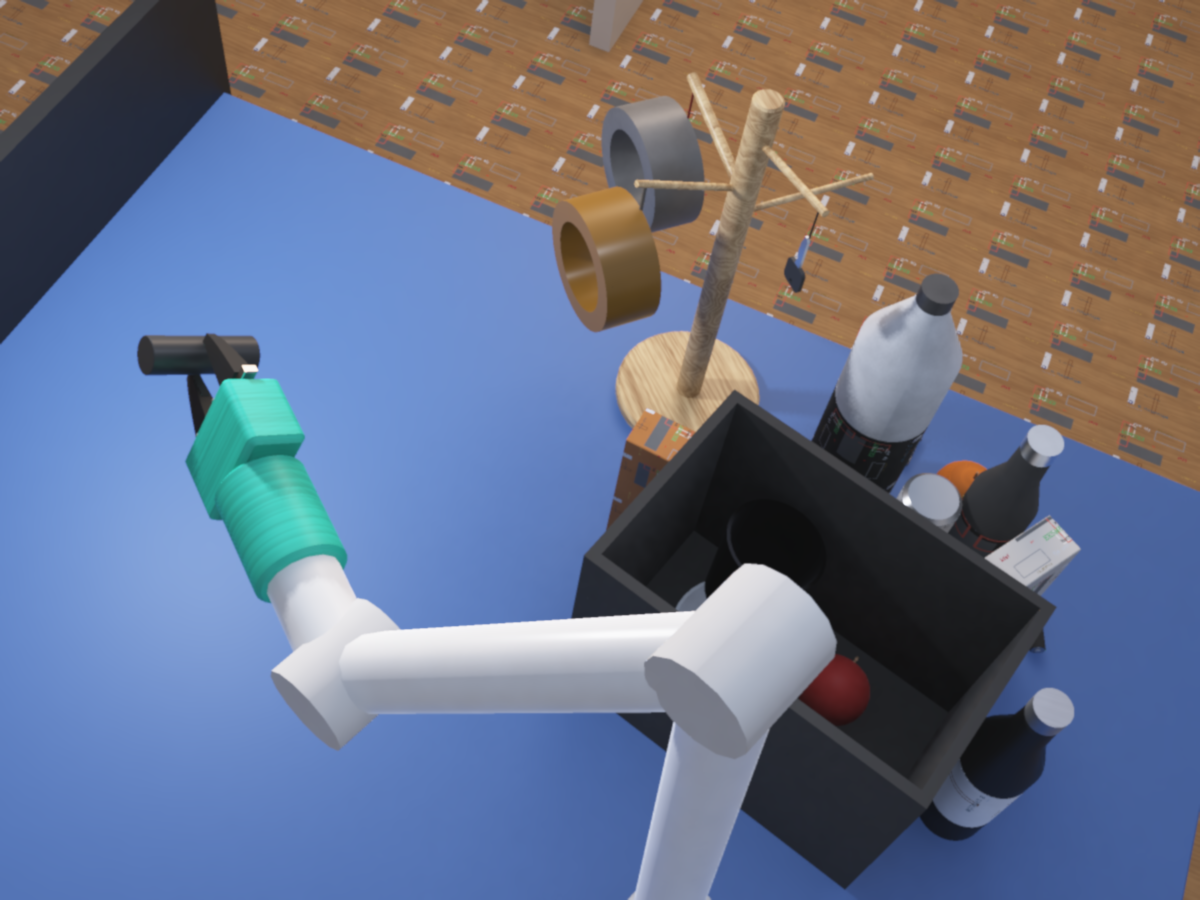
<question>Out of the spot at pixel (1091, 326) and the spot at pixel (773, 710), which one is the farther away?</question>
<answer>the spot at pixel (1091, 326)</answer>
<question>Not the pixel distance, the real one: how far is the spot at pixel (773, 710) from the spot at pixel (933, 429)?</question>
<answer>832 millimeters</answer>
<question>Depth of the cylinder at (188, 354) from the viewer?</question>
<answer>888 millimeters</answer>
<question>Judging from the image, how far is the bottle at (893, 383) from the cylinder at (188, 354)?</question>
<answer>552 millimeters</answer>
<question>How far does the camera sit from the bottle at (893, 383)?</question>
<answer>1100 millimeters</answer>
